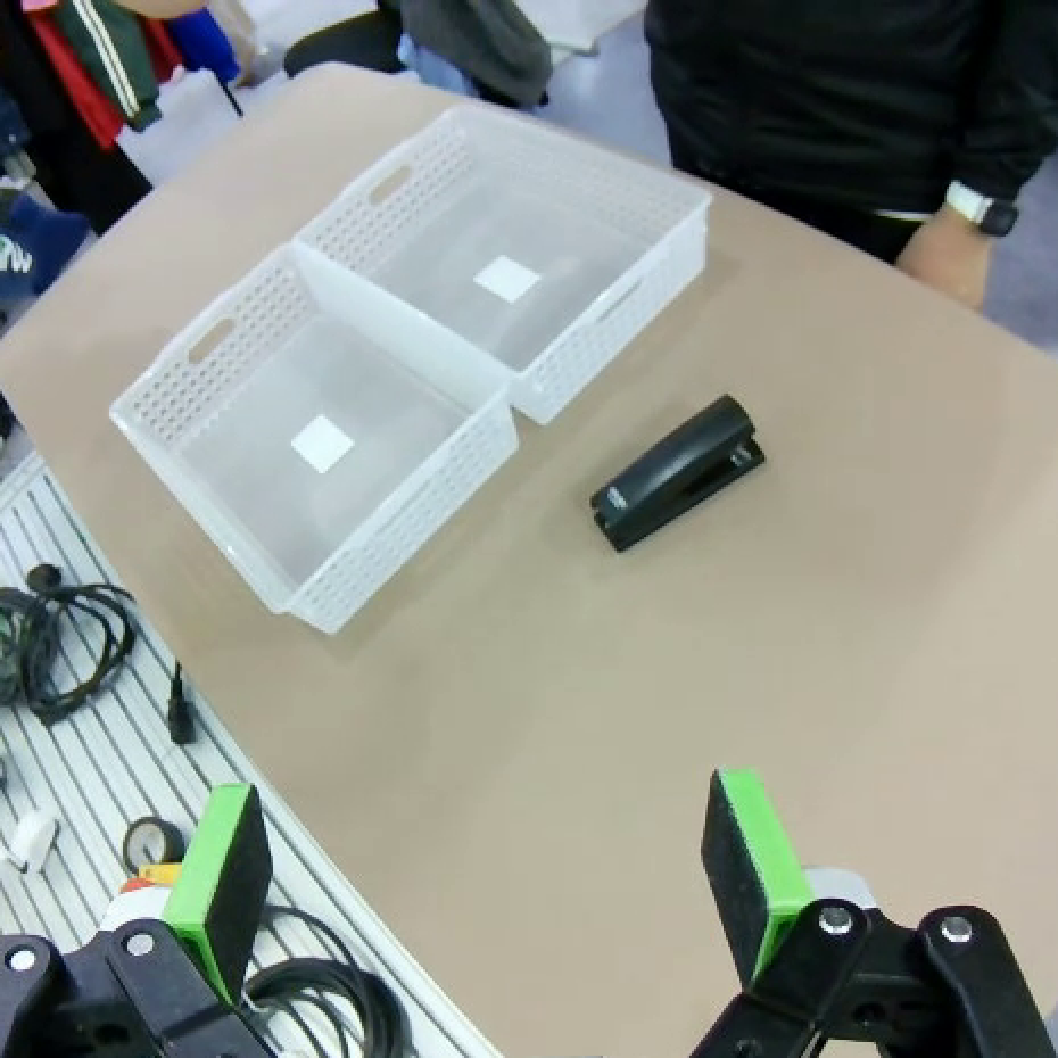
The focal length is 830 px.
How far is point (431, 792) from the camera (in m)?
0.498
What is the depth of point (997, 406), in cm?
48.8
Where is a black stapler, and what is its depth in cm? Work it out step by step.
Position in the image: (708, 453)
Opposite edges: (600, 524), (751, 423)
Apparent size = √((751 − 600)² + (524 − 423)²) = 182 px
True size ≈ 11.5 cm
Depth = focal length × true size / apparent size = 830 × 11.5 / 182 = 52.4 cm
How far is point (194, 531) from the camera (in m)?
0.653
